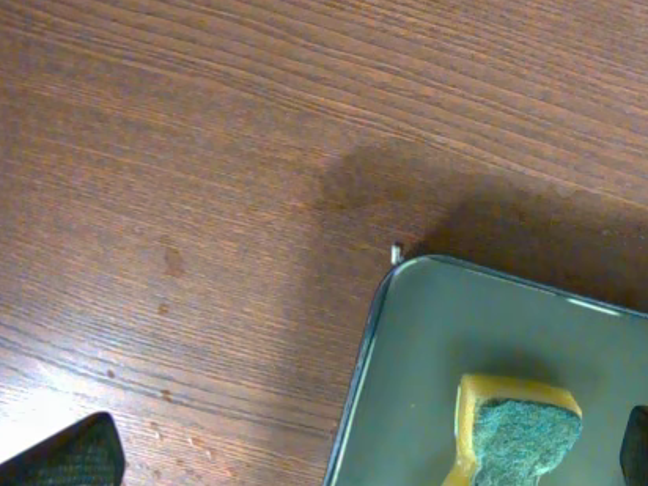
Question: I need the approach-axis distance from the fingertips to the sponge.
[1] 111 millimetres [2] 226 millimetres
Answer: [1] 111 millimetres

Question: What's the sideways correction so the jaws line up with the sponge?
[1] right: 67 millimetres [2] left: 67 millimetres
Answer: [1] right: 67 millimetres

